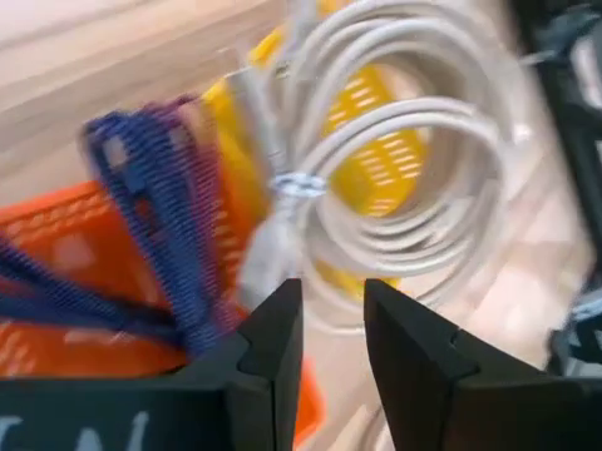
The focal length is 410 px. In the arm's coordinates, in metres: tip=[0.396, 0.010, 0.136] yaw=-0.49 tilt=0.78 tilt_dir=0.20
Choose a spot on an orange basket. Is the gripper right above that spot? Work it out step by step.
Orange basket: pixel (21, 350)
Spot straight below the gripper: (208, 292)
Error right in the image ≈ -0.063 m
Error up in the image ≈ -0.026 m
Image right, in the arm's axes = (cos(yaw), sin(yaw)) = (cos(-0.49), sin(-0.49)) = (0.882, -0.471)
Image up, in the arm's axes = (-sin(yaw), cos(yaw)) = (0.471, 0.882)
Move = error right · image right + error up · image up = -0.063 · (0.882, -0.471) + (-0.026) · (0.471, 0.882) = (-0.068, 0.007) m
New position = tip + move = (0.396, 0.010) + (-0.068, 0.007) = (0.328, 0.017) m
Length of the move = √((-0.068)² + 0.007²) = 0.068 m
Lined up (within 0.02 m)? 0.068 ≥ 0.02, so no
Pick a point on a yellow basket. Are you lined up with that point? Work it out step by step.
Yellow basket: pixel (375, 177)
Spot straight below the gripper: (208, 292)
Error right in the image ≈ 0.150 m
Error up in the image ≈ 0.081 m
Image right, in the arm's axes = (cos(yaw), sin(yaw)) = (cos(-0.49), sin(-0.49)) = (0.882, -0.471)
Image up, in the arm's axes = (-sin(yaw), cos(yaw)) = (0.471, 0.882)
Move = error right · image right + error up · image up = 0.150 · (0.882, -0.471) + 0.081 · (0.471, 0.882) = (0.170, 0.001) m
New position = tip + move = (0.396, 0.010) + (0.170, 0.001) = (0.566, 0.011) m
Length of the move = √(0.170² + 0.001²) = 0.170 m
Lined up (within 0.02 m)? 0.170 ≥ 0.02, so no
